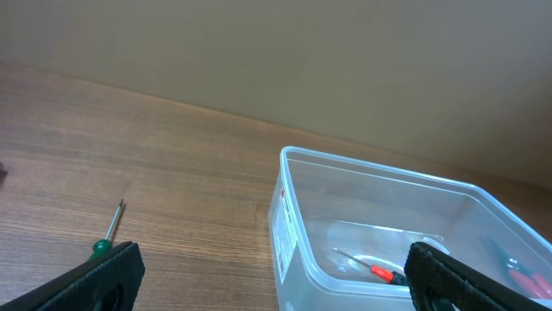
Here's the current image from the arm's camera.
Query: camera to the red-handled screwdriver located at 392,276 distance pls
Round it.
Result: Around 13 inches
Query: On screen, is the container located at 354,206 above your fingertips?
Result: Yes
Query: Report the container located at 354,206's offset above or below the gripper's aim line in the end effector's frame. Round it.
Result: 6 inches down
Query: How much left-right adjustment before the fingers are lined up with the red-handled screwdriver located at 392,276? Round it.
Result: 5 inches to the right
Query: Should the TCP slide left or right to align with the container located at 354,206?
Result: Right
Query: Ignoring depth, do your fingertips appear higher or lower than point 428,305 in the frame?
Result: Higher
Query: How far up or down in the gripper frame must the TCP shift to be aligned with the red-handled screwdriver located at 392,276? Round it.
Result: 8 inches down
